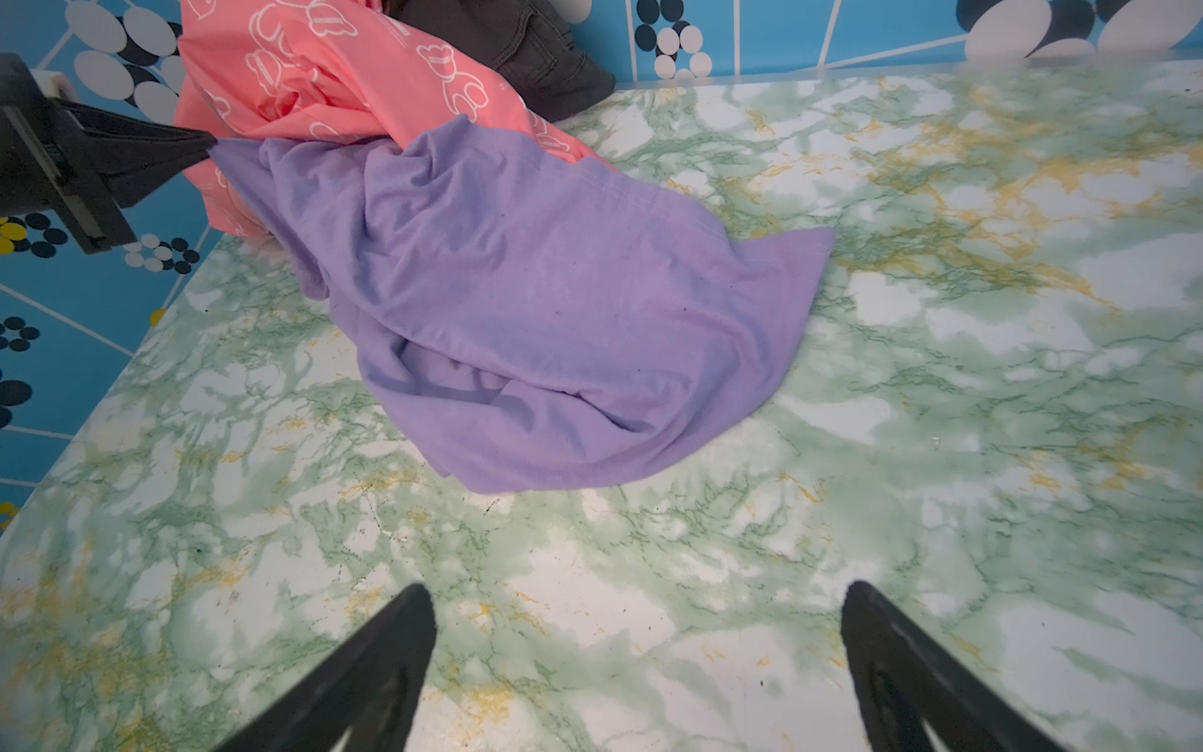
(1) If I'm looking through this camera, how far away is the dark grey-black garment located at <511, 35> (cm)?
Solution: 40.6 cm
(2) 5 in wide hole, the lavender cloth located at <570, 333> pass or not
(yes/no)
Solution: no
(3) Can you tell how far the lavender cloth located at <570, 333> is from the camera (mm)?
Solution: 325 mm
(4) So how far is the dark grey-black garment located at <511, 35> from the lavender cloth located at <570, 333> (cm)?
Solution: 29.5 cm
